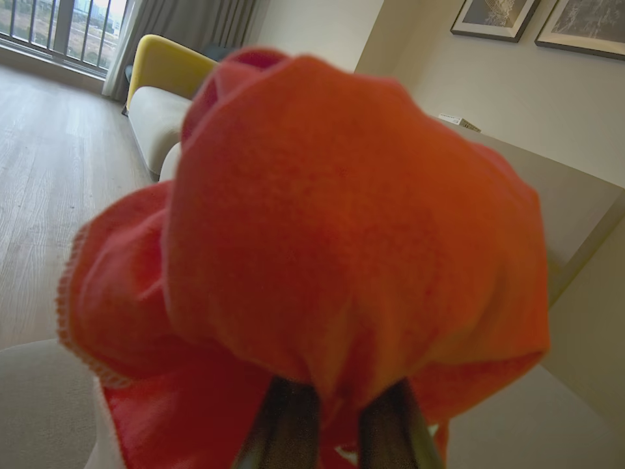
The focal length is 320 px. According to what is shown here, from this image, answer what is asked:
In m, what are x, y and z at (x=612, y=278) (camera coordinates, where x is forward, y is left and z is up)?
(0.930, -0.949, -0.140)

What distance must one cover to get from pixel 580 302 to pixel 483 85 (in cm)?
109.6

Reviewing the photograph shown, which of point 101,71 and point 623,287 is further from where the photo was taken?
point 101,71

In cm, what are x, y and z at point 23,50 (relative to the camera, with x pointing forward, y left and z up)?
(252.5, 223.9, 142.4)

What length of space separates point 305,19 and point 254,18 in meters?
0.76

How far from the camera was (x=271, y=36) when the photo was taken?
2.92m

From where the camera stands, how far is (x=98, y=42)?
286.2 centimetres

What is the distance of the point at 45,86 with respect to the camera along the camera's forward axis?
7.897 feet

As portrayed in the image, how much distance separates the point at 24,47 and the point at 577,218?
12.374 feet

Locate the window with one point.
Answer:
(19,26)

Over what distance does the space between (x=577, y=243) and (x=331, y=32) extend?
2.00m

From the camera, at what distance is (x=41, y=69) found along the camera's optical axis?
256.2 cm

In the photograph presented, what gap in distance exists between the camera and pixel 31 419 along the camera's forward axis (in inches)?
10.95

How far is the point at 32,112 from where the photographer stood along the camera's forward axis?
186.2cm

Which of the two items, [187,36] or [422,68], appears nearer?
[422,68]

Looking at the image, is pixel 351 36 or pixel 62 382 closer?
pixel 62 382

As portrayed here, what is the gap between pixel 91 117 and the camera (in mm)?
2182

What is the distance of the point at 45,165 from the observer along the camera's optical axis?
1408mm
